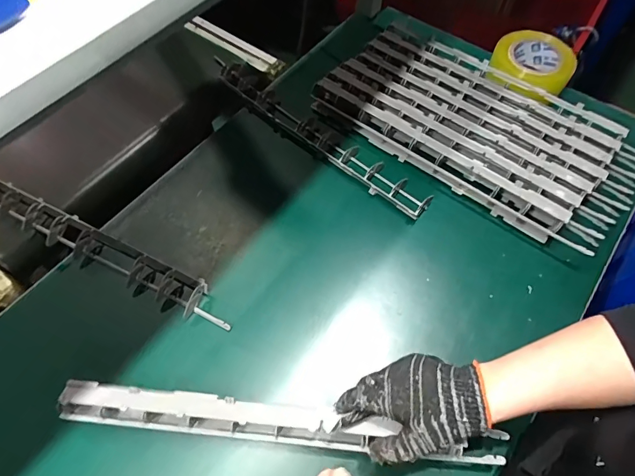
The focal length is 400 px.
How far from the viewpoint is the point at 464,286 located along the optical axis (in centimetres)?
54.0

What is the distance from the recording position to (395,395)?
36.8 cm

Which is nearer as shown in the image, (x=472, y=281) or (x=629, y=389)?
(x=629, y=389)

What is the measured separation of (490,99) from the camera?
62.8 centimetres

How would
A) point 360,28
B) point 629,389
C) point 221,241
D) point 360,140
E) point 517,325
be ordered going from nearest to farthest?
point 629,389 → point 517,325 → point 221,241 → point 360,140 → point 360,28

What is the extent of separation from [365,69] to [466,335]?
44.7 cm

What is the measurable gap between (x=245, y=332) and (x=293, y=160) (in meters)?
0.279

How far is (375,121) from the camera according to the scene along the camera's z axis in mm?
621

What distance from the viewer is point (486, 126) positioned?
1.993 ft

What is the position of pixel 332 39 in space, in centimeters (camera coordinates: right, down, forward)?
(2.9, -37.2, 75.6)

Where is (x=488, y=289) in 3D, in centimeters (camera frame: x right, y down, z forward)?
(22.8, 6.9, 53.8)

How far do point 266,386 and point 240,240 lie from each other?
0.666 ft

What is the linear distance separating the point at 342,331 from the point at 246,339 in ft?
0.401

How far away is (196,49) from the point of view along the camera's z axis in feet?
2.405

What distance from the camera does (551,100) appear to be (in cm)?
63.0

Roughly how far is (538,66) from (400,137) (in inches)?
11.99

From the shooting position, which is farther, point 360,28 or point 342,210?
point 360,28

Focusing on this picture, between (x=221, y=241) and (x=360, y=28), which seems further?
(x=360, y=28)

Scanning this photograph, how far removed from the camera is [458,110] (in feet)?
2.040

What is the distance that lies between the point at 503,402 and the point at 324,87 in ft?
1.679

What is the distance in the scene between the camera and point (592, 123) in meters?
0.602

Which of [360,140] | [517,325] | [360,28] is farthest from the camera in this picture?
[360,28]

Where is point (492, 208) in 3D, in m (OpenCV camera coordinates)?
(0.251, -0.043, 0.577)
